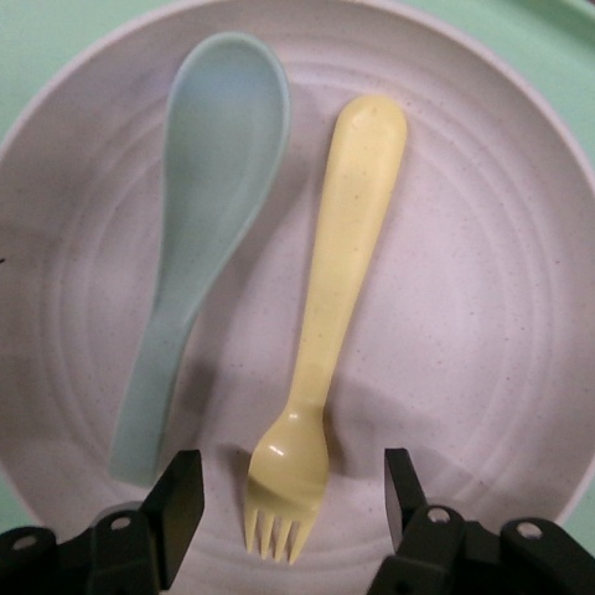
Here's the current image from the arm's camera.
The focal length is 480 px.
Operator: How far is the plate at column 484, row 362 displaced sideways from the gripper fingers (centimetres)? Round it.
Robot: 6 centimetres to the right
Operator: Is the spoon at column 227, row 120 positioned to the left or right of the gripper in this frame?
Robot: left
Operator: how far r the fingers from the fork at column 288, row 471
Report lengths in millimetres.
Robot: 7 millimetres
